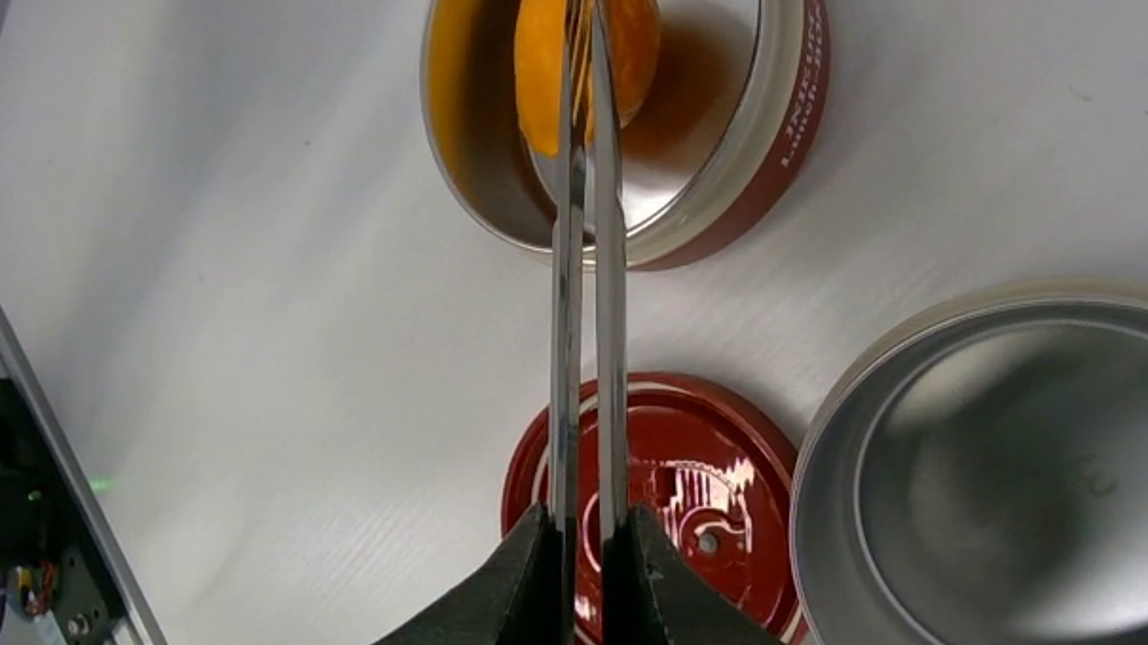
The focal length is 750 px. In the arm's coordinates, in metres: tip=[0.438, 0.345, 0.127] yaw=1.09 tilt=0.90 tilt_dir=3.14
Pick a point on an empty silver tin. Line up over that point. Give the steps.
Empty silver tin: at (1025, 486)
Going straight down, the gripper lands at: (745, 455)
Error right in the image ≈ 0.077 m
Error up in the image ≈ -0.003 m
Image right, in the arm's axes = (cos(yaw), sin(yaw)) = (cos(1.09), sin(1.09)) = (0.462, 0.887)
Image up, in the arm's axes = (-sin(yaw), cos(yaw)) = (-0.887, 0.462)
Move = error right × image right + error up × image up = 0.077 × (0.462, 0.887) + (-0.003) × (-0.887, 0.462) = (0.038, 0.067) m
Target = tip + move = (0.438, 0.345) + (0.038, 0.067) = (0.476, 0.412) m
Length of the move = √(0.038² + 0.067²) = 0.077 m
Already lined up (within 0.02 m)? 0.077 ≥ 0.02, so no
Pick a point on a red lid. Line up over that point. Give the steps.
Red lid: at (712, 505)
Going straight down, the gripper lands at: (745, 455)
Error right in the image ≈ -0.012 m
Error up in the image ≈ -0.019 m
Image right, in the arm's axes = (cos(yaw), sin(yaw)) = (cos(1.09), sin(1.09)) = (0.462, 0.887)
Image up, in the arm's axes = (-sin(yaw), cos(yaw)) = (-0.887, 0.462)
Move = error right × image right + error up × image up = -0.012 × (0.462, 0.887) + (-0.019) × (-0.887, 0.462) = (0.011, -0.019) m
Target = tip + move = (0.438, 0.345) + (0.011, -0.019) = (0.449, 0.326) m
Length of the move = √(0.011² + (-0.019)²) = 0.022 m
Already lined up (within 0.02 m)? 0.022 ≥ 0.02, so no
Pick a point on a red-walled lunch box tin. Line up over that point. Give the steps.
Red-walled lunch box tin: at (775, 135)
Going straight down, the gripper lands at: (745, 455)
Error right in the image ≈ 0.017 m
Error up in the image ≈ 0.087 m
Image right, in the arm's axes = (cos(yaw), sin(yaw)) = (cos(1.09), sin(1.09)) = (0.462, 0.887)
Image up, in the arm's axes = (-sin(yaw), cos(yaw)) = (-0.887, 0.462)
Move = error right × image right + error up × image up = 0.017 × (0.462, 0.887) + 0.087 × (-0.887, 0.462) = (-0.069, 0.055) m
Target = tip + move = (0.438, 0.345) + (-0.069, 0.055) = (0.369, 0.400) m
Length of the move = √((-0.069)² + 0.055²) = 0.088 m
Already lined up (within 0.02 m)? 0.088 ≥ 0.02, so no
